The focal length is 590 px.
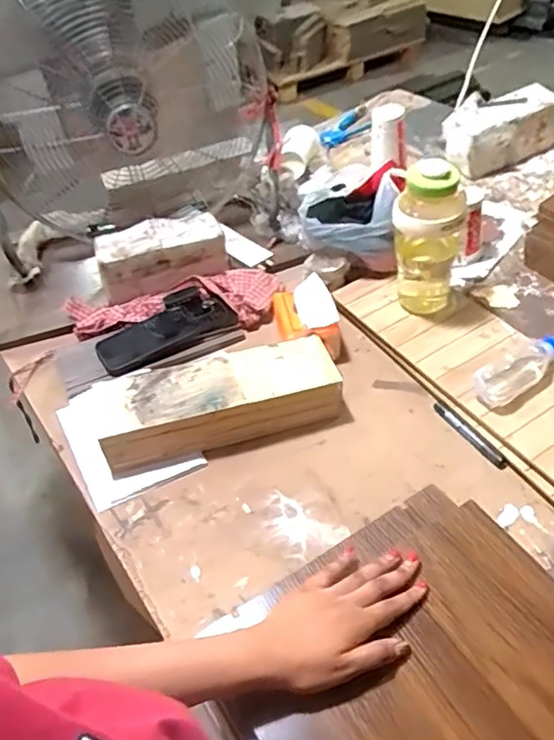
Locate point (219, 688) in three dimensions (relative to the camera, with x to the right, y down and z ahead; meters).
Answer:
(-0.047, 0.259, 0.478)

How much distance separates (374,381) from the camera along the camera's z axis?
36.92 inches

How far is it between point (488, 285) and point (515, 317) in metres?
0.098

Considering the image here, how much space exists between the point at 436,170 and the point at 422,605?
1.916ft

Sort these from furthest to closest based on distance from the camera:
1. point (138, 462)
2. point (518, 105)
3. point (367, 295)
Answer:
point (518, 105) > point (367, 295) > point (138, 462)

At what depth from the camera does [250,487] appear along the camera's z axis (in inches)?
31.42

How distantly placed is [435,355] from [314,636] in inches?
20.89

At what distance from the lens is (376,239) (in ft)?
3.361

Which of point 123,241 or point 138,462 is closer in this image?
point 138,462

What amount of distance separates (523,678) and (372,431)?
39.8 cm

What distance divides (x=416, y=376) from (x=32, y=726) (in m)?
0.762

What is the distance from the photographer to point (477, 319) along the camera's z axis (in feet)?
3.155

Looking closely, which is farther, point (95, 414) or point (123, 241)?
point (123, 241)

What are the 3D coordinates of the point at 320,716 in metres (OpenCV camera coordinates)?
(0.037, 0.295, 0.499)

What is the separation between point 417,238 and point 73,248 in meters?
0.750

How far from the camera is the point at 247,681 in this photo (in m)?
0.484

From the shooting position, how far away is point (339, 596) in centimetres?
55.4

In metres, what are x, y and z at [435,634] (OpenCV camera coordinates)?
(0.150, 0.250, 0.555)

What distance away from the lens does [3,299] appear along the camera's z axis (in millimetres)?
1173

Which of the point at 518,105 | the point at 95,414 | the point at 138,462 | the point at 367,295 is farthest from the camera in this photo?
the point at 518,105

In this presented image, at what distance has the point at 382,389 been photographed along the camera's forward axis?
0.928 metres

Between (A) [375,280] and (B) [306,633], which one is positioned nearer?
(B) [306,633]

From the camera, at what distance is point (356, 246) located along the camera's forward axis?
41.25 inches
